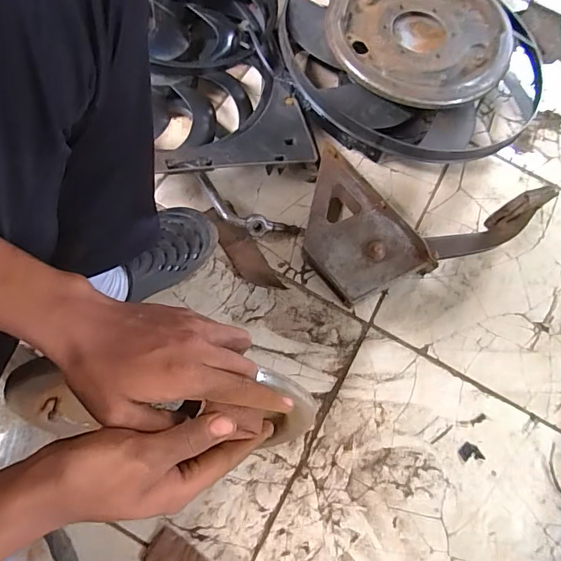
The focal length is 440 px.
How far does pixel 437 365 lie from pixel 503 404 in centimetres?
10.8

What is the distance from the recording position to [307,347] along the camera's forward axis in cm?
65.2

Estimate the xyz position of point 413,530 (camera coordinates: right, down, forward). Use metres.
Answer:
(0.178, 0.334, 0.584)

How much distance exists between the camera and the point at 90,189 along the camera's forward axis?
414 mm

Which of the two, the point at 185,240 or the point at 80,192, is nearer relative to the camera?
the point at 80,192

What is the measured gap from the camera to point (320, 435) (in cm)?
61.6

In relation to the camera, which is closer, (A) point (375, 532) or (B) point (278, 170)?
(A) point (375, 532)

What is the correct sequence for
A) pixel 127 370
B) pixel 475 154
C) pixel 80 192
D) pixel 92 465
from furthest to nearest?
pixel 475 154
pixel 80 192
pixel 127 370
pixel 92 465

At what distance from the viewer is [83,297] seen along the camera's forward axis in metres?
0.314

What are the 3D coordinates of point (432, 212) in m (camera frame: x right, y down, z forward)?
(0.253, -0.114, 0.723)

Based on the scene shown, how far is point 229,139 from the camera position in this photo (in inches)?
26.62

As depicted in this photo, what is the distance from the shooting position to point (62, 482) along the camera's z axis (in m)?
0.261

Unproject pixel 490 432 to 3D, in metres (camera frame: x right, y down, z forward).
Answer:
(0.301, 0.217, 0.625)

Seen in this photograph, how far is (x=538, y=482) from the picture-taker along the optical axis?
60.6 centimetres

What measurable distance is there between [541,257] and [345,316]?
337 millimetres

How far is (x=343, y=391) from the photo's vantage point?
634mm

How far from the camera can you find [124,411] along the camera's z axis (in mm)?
286

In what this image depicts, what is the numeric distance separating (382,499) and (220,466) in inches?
14.40

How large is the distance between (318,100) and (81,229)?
15.88 inches

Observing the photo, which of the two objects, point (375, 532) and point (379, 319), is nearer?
point (375, 532)

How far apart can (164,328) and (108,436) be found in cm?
7.9

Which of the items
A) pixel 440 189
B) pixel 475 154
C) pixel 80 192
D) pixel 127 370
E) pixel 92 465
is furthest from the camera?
pixel 440 189

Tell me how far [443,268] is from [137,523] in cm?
56.7
